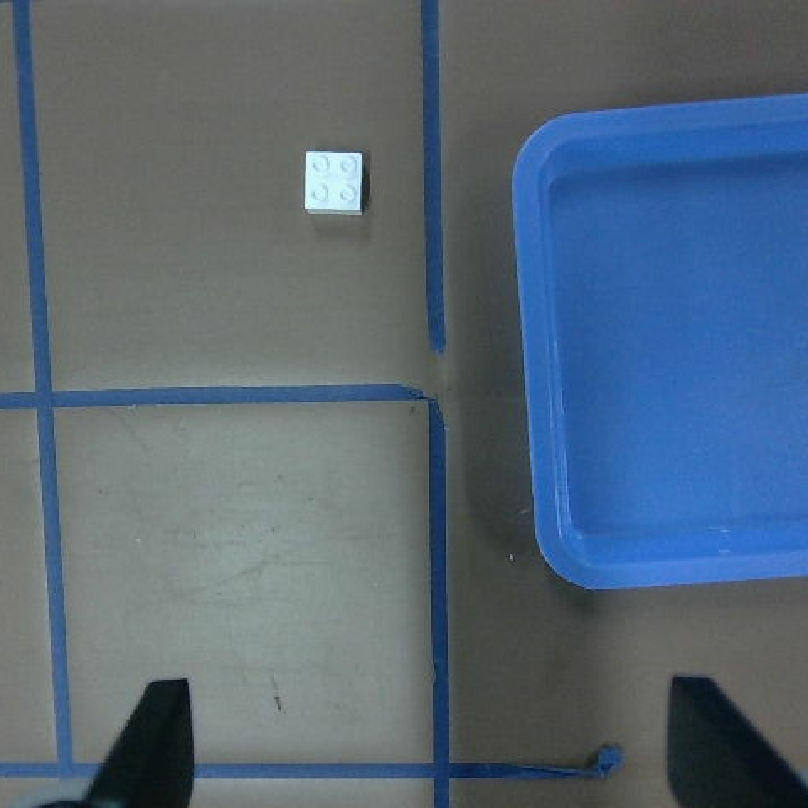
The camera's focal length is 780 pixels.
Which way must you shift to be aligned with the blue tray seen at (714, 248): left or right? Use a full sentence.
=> With respect to the fingers, the blue tray seen at (714, 248) is located on the right.
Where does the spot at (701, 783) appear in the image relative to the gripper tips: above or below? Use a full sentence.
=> The spot at (701, 783) appears below the gripper tips in the image.
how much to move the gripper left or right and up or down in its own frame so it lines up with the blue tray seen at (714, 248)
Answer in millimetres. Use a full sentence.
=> In gripper coordinates, pointing the fingers straight at the blue tray seen at (714, 248) calls for a shift of 185 millimetres right and 116 millimetres up.
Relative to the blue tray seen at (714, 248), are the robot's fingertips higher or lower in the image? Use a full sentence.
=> In the image, the robot's fingertips appear lower than the blue tray seen at (714, 248).
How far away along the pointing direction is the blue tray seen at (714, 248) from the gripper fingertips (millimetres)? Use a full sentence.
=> Along the gripper's pointing direction, the blue tray seen at (714, 248) lies ahead of the fingertips by 313 millimetres.
